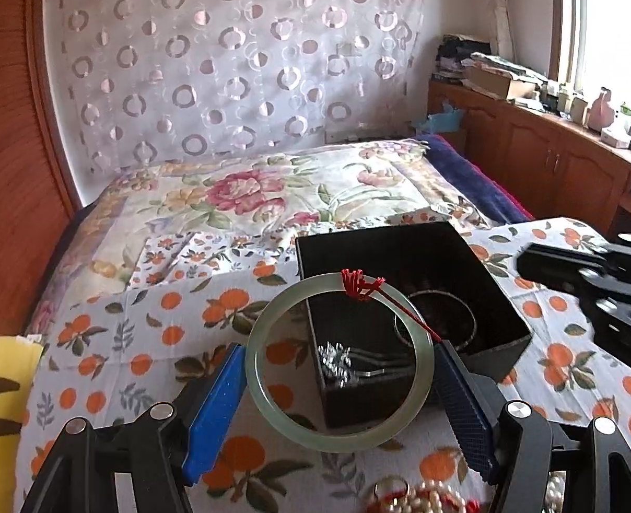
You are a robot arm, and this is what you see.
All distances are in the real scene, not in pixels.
straight-line distance point (586, 359) to point (511, 54):
2.143 m
viewer distance to point (336, 176):
1.085 m
sensor-to-point (467, 86) distance:
1.613 m
depth of point (370, 488):
0.146 m
line length point (221, 485) to point (467, 86):
2.119 m
point (511, 54) or point (437, 248) in front:
Point (437, 248)
